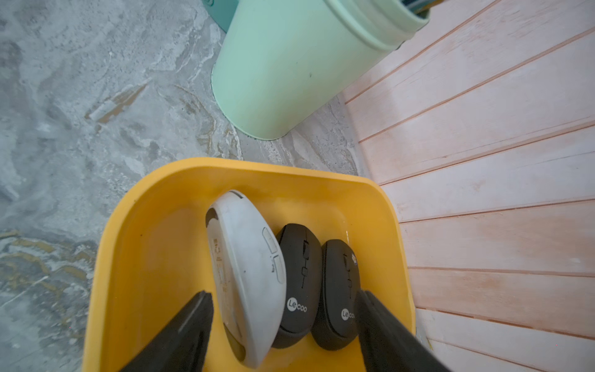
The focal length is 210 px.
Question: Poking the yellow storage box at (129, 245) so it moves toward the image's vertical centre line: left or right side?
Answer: Left

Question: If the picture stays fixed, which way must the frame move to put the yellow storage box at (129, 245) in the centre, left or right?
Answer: Left

